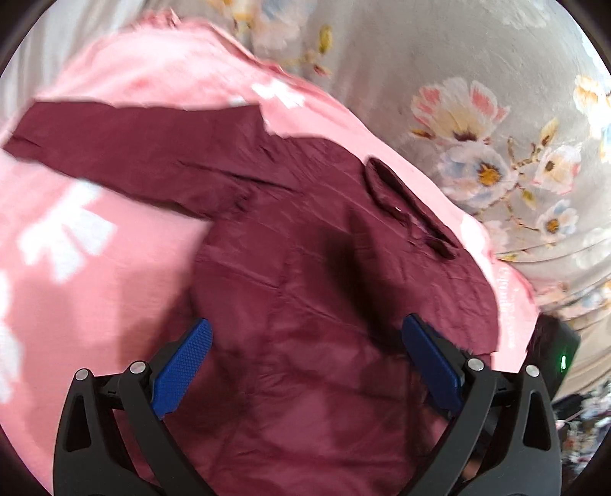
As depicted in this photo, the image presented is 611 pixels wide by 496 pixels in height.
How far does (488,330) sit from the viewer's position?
0.322 metres

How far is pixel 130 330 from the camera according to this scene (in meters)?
0.128

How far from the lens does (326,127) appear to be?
0.412 meters

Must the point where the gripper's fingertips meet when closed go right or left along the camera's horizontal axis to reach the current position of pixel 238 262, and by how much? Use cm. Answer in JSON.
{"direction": "left", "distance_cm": 5.3}

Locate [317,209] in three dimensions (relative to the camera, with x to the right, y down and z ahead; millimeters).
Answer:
(15, -44, 271)

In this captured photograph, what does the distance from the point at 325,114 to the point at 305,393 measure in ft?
1.566

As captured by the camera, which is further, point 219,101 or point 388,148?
point 388,148

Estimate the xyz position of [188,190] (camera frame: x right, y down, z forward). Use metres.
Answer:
(-0.106, -0.052, 0.191)

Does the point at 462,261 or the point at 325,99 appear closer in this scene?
the point at 462,261

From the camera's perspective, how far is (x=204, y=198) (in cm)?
19.8

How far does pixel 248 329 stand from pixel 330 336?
7.0 cm

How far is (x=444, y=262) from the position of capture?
357 millimetres

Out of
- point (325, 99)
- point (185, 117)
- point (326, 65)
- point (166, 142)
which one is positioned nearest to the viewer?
point (166, 142)

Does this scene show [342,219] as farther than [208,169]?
Yes

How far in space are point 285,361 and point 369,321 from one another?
0.099 m

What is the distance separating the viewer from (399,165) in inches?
17.76

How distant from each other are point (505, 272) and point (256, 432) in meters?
0.804

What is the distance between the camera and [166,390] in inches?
2.39

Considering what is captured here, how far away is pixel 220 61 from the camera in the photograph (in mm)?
327

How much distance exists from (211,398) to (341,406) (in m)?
0.099

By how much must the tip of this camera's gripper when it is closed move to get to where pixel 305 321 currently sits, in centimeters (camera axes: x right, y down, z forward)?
(0.1, 2.6, 5.7)

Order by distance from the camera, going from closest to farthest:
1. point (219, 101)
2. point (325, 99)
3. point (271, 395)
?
1. point (271, 395)
2. point (219, 101)
3. point (325, 99)

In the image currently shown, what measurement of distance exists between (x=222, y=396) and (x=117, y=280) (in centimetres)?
11.8

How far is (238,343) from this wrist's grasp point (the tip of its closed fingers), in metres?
0.060

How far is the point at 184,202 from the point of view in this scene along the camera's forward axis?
18.6 centimetres

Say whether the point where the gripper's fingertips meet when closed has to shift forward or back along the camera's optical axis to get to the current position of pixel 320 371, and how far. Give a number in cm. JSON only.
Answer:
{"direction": "forward", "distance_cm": 3.6}

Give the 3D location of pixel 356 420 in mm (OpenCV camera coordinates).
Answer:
(42, 140, 149)
